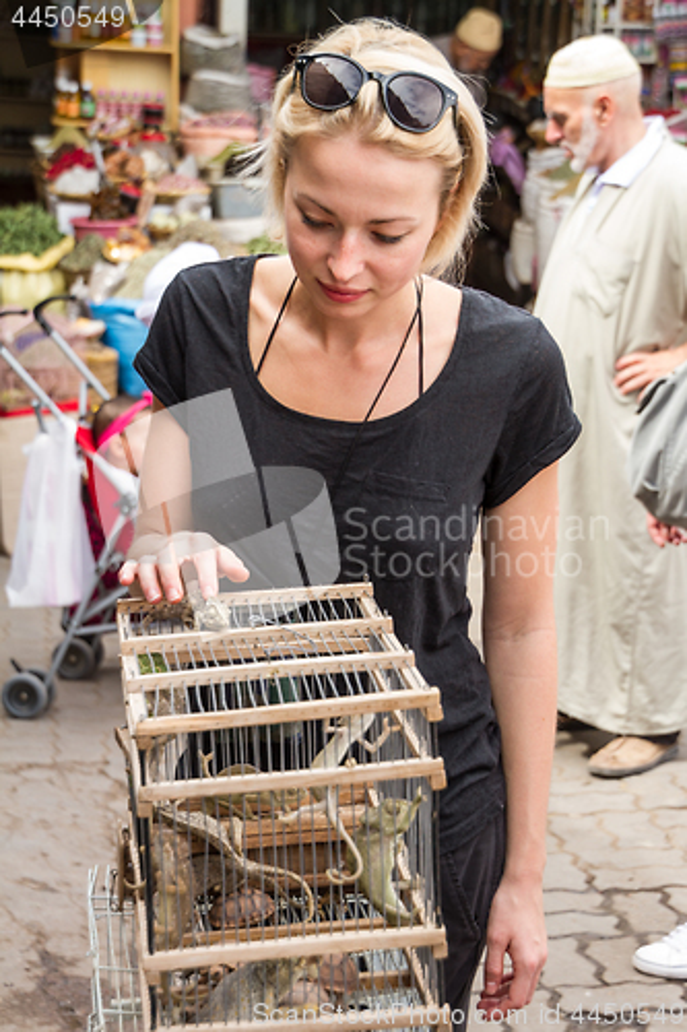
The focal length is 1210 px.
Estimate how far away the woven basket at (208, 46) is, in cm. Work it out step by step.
Edge pixels: (181, 50), (243, 50)
True span ≈ 35.8 cm
Span in pixels = 243 - 181 = 62 px
Depth = focal length * true span / span in pixels = 1210 * 35.8 / 62 = 698.7 cm
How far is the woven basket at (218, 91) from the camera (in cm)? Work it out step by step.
Edge pixels: (185, 95), (251, 95)
True span ≈ 37.5 cm
Span in pixels = 251 - 185 = 66 px
Depth = focal length * true span / span in pixels = 1210 * 37.5 / 66 = 687.5 cm
